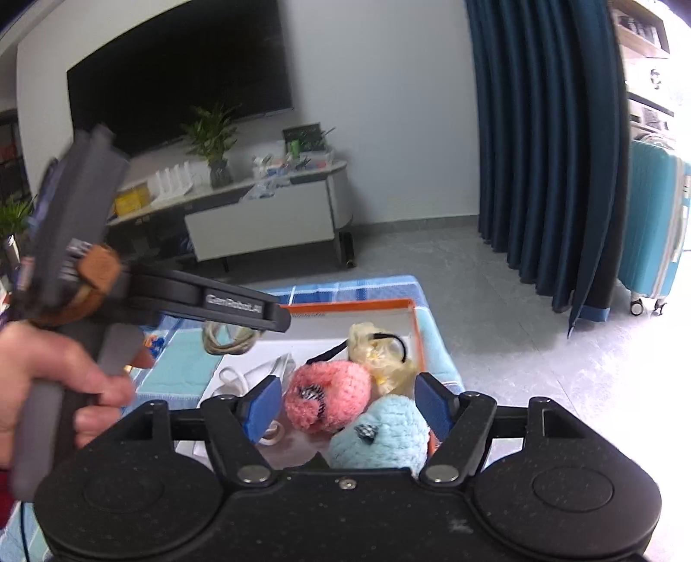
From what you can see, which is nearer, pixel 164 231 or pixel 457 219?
pixel 164 231

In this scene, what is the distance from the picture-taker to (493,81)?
0.954 metres

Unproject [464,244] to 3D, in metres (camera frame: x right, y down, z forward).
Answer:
(0.534, -0.270, 1.414)

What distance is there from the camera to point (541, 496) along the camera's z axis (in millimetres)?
44

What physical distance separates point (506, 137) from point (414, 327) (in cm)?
112.3

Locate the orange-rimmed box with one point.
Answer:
(413, 322)

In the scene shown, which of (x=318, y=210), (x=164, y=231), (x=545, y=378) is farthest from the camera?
(x=164, y=231)

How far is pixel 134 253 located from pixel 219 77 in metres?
0.951

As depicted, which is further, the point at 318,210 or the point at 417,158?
the point at 417,158

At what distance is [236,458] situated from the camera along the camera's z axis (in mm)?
61

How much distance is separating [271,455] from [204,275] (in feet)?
4.750

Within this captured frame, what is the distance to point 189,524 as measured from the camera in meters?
0.039

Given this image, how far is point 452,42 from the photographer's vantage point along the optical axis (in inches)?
41.82

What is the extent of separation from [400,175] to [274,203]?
0.670 meters

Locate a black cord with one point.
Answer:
(379,335)

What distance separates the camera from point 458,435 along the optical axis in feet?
0.231

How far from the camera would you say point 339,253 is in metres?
1.365

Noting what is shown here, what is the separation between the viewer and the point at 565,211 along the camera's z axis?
2.620ft

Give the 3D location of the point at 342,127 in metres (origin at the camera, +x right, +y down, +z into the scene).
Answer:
(-0.032, -0.804, 1.328)
